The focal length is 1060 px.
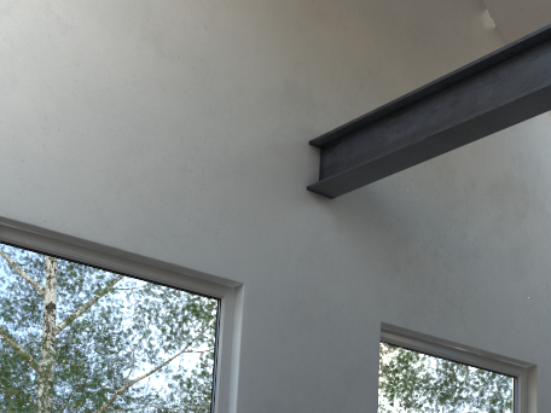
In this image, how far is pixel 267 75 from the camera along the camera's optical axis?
430 centimetres

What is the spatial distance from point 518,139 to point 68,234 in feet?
8.22

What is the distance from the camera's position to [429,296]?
4554 mm

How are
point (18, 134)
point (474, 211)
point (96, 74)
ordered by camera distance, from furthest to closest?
point (474, 211)
point (96, 74)
point (18, 134)

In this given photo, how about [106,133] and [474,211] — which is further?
[474,211]

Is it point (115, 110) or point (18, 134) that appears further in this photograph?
point (115, 110)

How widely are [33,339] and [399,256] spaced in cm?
170

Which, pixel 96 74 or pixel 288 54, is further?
pixel 288 54

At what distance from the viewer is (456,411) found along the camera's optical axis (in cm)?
459

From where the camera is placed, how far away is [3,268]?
3.47m

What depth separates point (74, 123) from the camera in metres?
3.69

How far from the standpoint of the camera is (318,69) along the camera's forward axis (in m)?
4.48

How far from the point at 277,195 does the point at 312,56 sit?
25.8 inches

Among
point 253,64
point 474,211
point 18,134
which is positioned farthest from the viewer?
point 474,211

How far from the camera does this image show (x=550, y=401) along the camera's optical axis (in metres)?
4.88

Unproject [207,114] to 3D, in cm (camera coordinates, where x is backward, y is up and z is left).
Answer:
(-406, 34, 25)

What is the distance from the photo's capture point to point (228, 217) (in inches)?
157

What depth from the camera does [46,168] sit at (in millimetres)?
3574

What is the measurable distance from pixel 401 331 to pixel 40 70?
1.82 m

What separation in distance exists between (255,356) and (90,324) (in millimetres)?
651

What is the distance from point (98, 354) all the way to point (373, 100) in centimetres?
174

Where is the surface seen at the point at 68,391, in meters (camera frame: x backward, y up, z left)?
(-3.49, -0.62, 0.70)

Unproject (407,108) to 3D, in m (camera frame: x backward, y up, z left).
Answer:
(-4.00, 0.35, -0.49)
